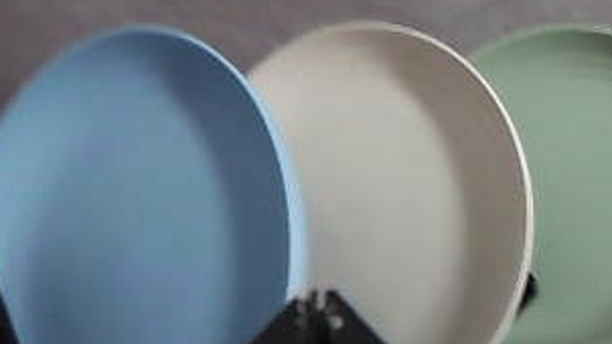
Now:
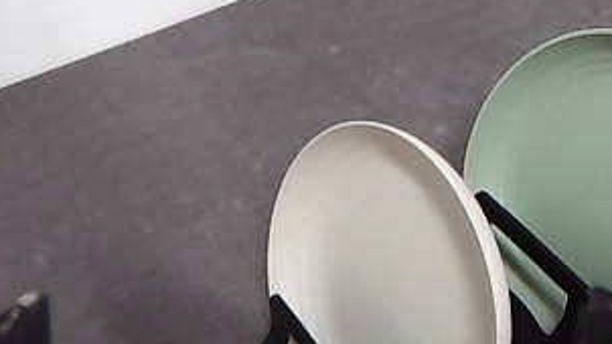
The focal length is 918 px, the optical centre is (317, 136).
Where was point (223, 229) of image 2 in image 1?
hidden
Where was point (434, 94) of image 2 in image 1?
hidden
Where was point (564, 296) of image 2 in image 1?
hidden
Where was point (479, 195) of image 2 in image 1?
hidden
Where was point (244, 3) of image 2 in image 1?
out of view
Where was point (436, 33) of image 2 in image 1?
[362, 1]
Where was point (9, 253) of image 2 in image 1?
out of view
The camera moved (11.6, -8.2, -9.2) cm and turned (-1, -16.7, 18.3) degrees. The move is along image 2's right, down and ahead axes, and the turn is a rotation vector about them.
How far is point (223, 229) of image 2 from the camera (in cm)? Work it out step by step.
Match in image 1: hidden, so can't triangulate
Depth by eye ≈ 70.7 cm
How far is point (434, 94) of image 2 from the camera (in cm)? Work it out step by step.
Match in image 1: hidden, so can't triangulate
Depth by eye ≈ 80.1 cm
